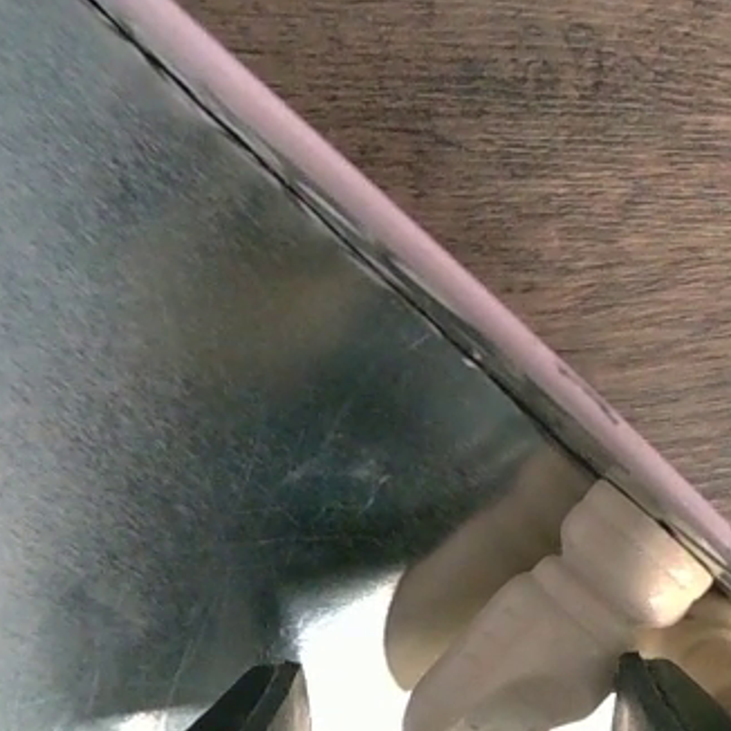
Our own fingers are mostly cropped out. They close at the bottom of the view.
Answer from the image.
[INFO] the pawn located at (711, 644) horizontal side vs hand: right
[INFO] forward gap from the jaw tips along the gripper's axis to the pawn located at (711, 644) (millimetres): 9
